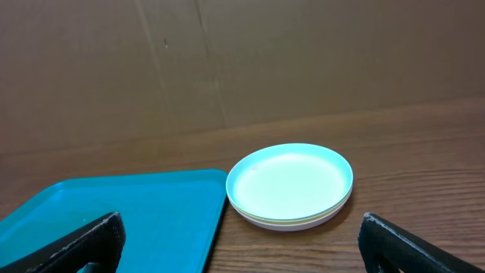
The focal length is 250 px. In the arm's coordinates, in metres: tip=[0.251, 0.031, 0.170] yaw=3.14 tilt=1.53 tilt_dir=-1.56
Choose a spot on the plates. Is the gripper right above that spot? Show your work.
Plates: pixel (290, 186)
Spot straight below the gripper: below the picture
Gap right in the picture ≈ 0.041 m
Gap up in the picture ≈ 0.231 m
Picture right, in the arm's axes = (cos(yaw), sin(yaw)) = (cos(3.14), sin(3.14)) = (-1.000, 0.002)
Picture up, in the arm's axes = (-sin(yaw), cos(yaw)) = (-0.002, -1.000)
Move = gap right × picture right + gap up × picture up = 0.041 × (-1.000, 0.002) + 0.231 × (-0.002, -1.000) = (-0.041, -0.231) m
New position = tip + move = (0.251, 0.031) + (-0.041, -0.231) = (0.210, -0.200) m
Distance to move = √((-0.041)² + (-0.231)²) = 0.235 m
Lined up (within 0.02 m)? 0.235 ≥ 0.02, so no
